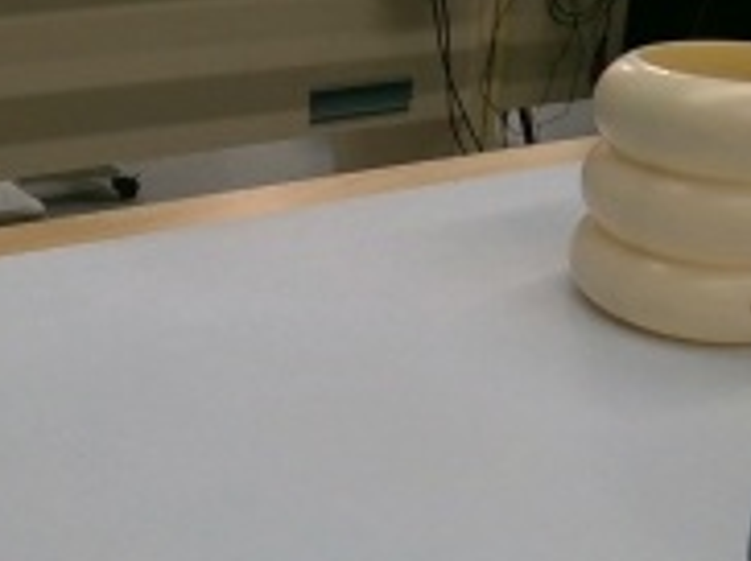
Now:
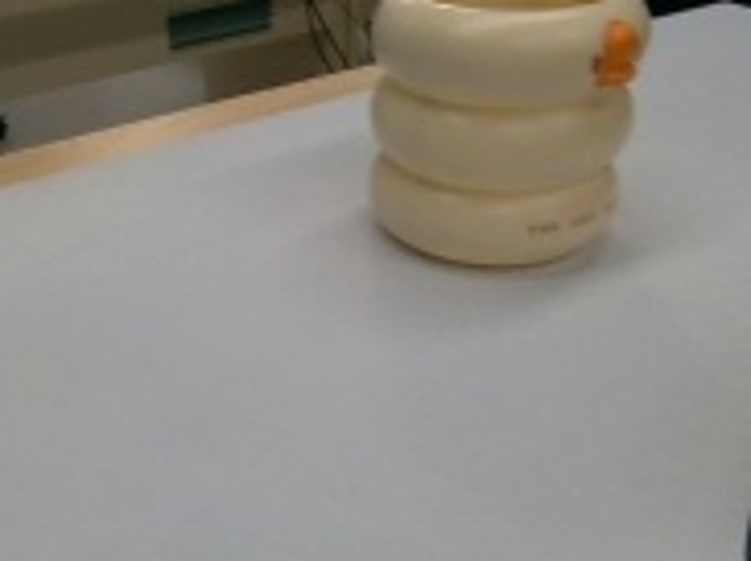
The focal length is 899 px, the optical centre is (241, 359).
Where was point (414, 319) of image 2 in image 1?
[622, 387]
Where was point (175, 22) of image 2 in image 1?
[316, 98]
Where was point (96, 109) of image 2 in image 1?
[233, 175]
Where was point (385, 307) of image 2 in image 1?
[590, 372]
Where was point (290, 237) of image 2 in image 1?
[483, 296]
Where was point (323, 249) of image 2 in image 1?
[518, 311]
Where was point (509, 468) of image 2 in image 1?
[743, 545]
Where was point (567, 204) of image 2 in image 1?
out of view
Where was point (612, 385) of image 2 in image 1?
out of view
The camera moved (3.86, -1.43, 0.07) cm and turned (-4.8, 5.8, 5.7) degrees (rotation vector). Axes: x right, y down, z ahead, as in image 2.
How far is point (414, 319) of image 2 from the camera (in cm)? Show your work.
Same point in image 1: (622, 387)
Lens distortion: small
Corrected for the turn = (622, 387) rotated by (4.8, -5.8, -5.7) degrees = (517, 280)
Parallax in x = 517 - 414 = 103 px
Pixels from centre = 517 - 241 = 276 px
Depth = (focal length * move right - pixels from centre * move ahead) / parallax = (899 * 3.86 - 276 * 0.07) / 103 = (3470.14 - 19.32) / 103 = 3450.82 / 103 = 33.5 cm
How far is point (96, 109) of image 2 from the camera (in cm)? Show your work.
Same point in image 1: (233, 175)
Lens distortion: small
Corrected for the turn = (233, 175) rotated by (4.8, -5.8, -5.7) degrees = (118, 100)
Parallax in x = 118 - 96 = 22 px
Pixels from centre = 118 - 241 = -123 px
Depth = (focal length * move right - pixels from centre * move ahead) / parallax = (899 * 3.86 - (-123) * 0.07) / 22 = (3470.14 - (-8.61)) / 22 = 3478.75 / 22 = 158.1 cm
